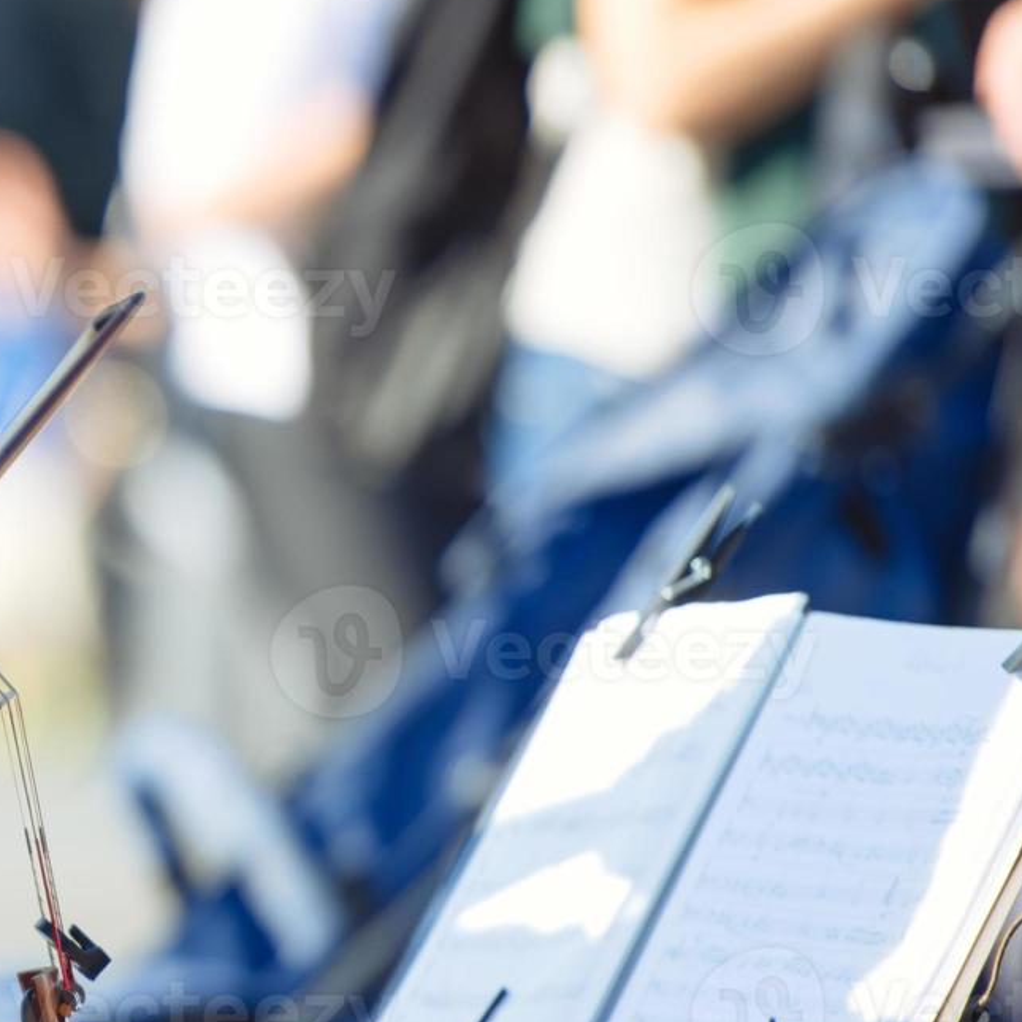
Which object has the greater depth, the surface at <273, 319> or the sheet music seen at <545, 913>? The surface at <273, 319>
Give me the depth of the music stand clip seen at <697, 561>. 1.31 metres
Length of the straight line joining the sheet music seen at <545, 913> and the music stand clip seen at <697, 561>? 0.16 metres
depth from camera for the surface at <716, 396> 1.90 metres
Quick one: depth of the surface at <537, 286>? 1.92 metres
Find the real distance, not the image one, between the surface at <716, 396> and the surface at <940, 396>. 0.12 metres
The surface at <940, 396> is how far from the camera? 1.86 metres
